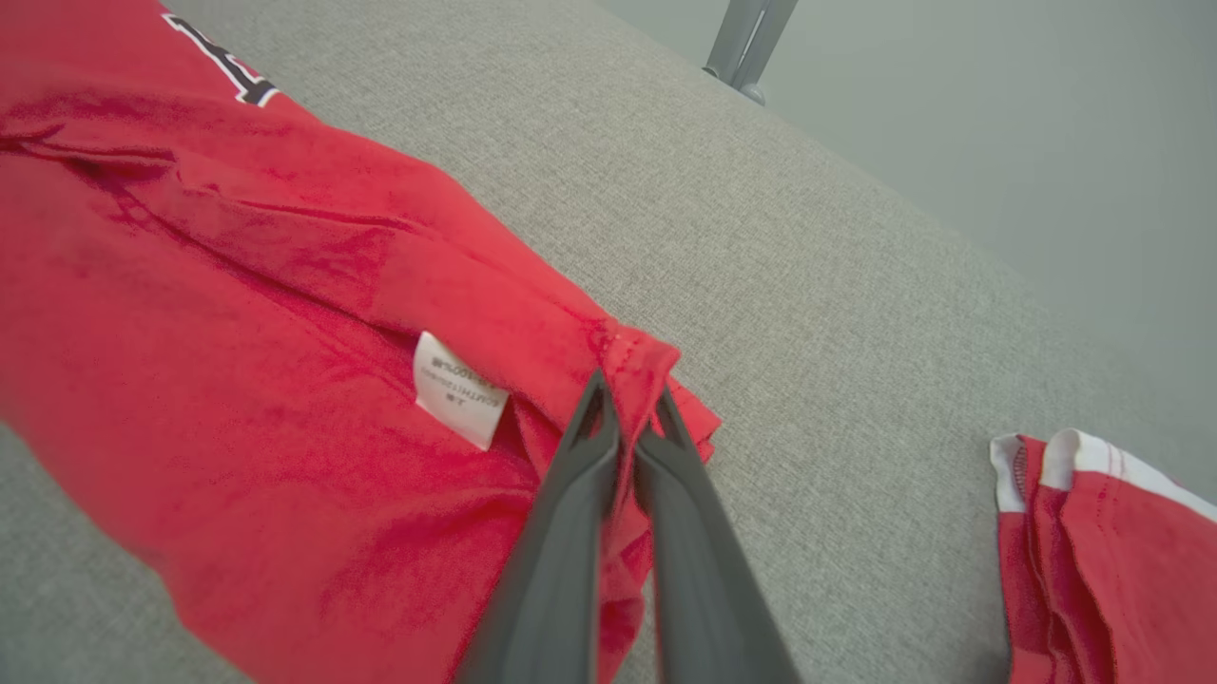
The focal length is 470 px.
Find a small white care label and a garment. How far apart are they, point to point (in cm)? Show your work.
Small white care label: pixel (462, 400), depth ≈ 13.1 cm
Garment: pixel (242, 253), depth ≈ 14.9 cm
Offset across the image ≈ 9.0 cm
Depth offset = 14.9 - 13.1 = 1.8 cm
Distance = √(offset across the image² + depth offset²) = √(9.0² + 1.8²) = 9.2 cm
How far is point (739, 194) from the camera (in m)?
0.248
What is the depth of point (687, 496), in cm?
6.8
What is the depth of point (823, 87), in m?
0.557
